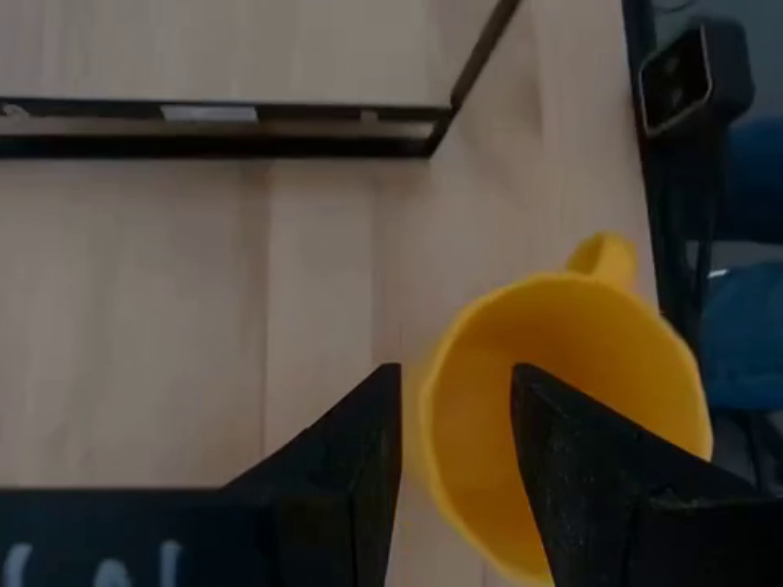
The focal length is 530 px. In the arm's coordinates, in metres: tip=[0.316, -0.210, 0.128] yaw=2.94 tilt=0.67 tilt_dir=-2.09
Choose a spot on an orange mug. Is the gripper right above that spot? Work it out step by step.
Orange mug: at (633, 372)
Spot straight below the gripper: (425, 403)
Error right in the picture ≈ 0.076 m
Error up in the picture ≈ 0.012 m
Picture right, in the arm's axes = (cos(yaw), sin(yaw)) = (cos(2.94), sin(2.94)) = (-0.980, 0.200)
Picture up, in the arm's axes = (-sin(yaw), cos(yaw)) = (-0.200, -0.980)
Move = error right × picture right + error up × picture up = 0.076 × (-0.980, 0.200) + 0.012 × (-0.200, -0.980) = (-0.077, 0.003) m
New position = tip + move = (0.316, -0.210) + (-0.077, 0.003) = (0.239, -0.207) m
Length of the move = √((-0.077)² + 0.003²) = 0.077 m
Lined up (within 0.02 m)? 0.077 ≥ 0.02, so no
